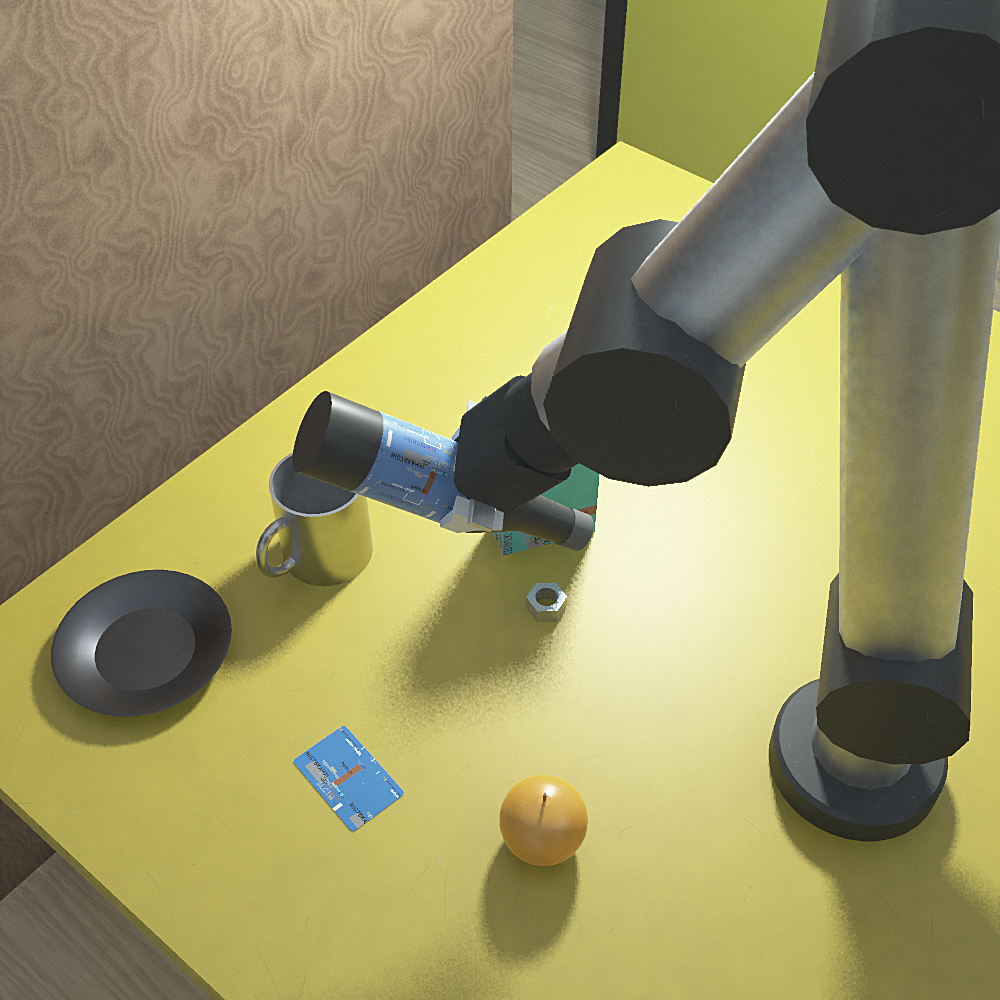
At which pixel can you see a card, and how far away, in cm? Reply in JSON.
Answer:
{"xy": [348, 778], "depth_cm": 108.2}

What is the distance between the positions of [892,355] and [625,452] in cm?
15.7

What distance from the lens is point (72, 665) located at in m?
1.142

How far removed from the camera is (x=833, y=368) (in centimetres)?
140.8

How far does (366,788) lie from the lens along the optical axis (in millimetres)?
1076

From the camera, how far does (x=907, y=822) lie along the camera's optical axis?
1028 millimetres

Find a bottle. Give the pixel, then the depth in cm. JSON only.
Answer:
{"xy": [409, 469], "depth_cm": 90.1}

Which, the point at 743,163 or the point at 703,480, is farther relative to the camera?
the point at 703,480

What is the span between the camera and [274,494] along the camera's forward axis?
1177 mm

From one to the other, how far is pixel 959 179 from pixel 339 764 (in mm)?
705

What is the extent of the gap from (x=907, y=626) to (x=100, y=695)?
0.672 metres

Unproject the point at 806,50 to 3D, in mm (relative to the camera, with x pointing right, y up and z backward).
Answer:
(538, 790, -2281)

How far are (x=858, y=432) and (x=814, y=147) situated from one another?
0.712 feet

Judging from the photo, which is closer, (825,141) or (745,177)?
(825,141)

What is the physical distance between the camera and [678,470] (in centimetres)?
75.4

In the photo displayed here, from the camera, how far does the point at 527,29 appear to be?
3.275 metres

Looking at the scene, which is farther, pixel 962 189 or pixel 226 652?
pixel 226 652

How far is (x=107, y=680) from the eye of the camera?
114.2 centimetres

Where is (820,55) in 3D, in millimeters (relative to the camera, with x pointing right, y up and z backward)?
(155, 215, -627)
